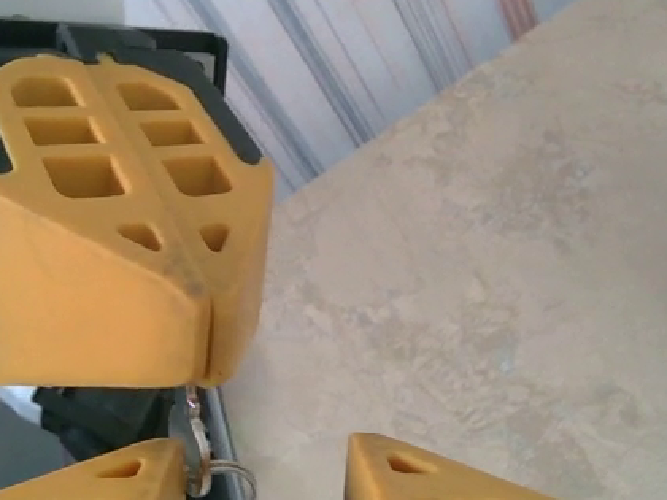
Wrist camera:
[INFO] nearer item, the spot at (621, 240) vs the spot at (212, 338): spot at (212, 338)
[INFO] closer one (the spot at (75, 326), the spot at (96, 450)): spot at (75, 326)
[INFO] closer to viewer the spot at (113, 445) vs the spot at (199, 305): spot at (199, 305)
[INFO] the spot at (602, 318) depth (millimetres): 425
